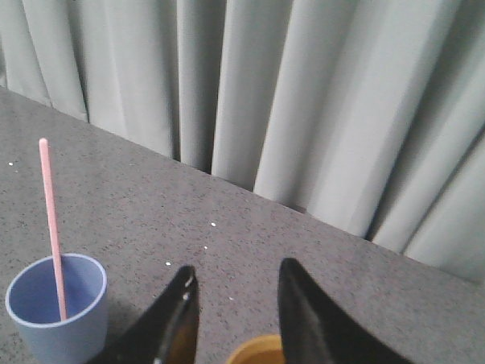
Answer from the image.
Prompt: If the robot's rightward approach in the camera view was meant to end in line with the blue cup near [65, 344], which error did it make, overshot or stopped short? Answer in JSON.
Response: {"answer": "overshot"}

Prompt: In image coordinates where y increases downward, which object has the smaller y value: the pale pink chopstick near [43, 144] or the blue cup near [65, 344]? Answer in JSON.
Response: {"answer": "the pale pink chopstick"}

Prompt: In the picture, is moving to the blue cup near [65, 344] from the centre a move towards or away from the right edge? Answer in JSON.
Response: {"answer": "away from"}

Prompt: Viewing this photo on a small screen that starts at the top and scrolls down, which of the blue cup near [65, 344] or the pale pink chopstick near [43, 144] comes into view first? Answer in JSON.
Response: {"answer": "the pale pink chopstick"}

